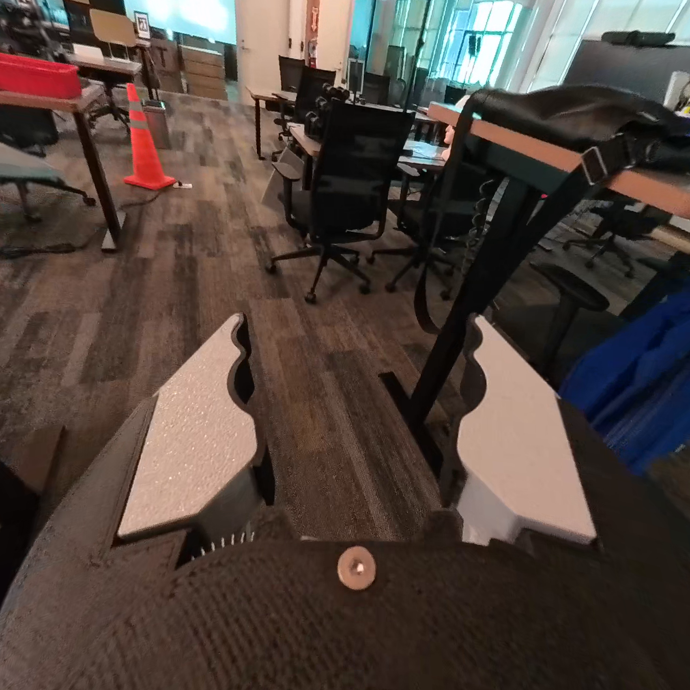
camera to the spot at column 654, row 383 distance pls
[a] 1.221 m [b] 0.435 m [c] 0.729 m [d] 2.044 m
c
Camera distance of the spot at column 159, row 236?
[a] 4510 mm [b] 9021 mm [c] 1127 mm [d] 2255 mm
d
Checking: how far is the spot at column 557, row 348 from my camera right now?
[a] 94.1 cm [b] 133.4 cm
a
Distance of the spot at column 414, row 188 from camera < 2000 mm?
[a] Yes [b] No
b
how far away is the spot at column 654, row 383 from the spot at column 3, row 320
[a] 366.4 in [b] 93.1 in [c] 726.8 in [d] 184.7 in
b
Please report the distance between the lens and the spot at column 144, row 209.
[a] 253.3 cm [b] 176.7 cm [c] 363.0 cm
a
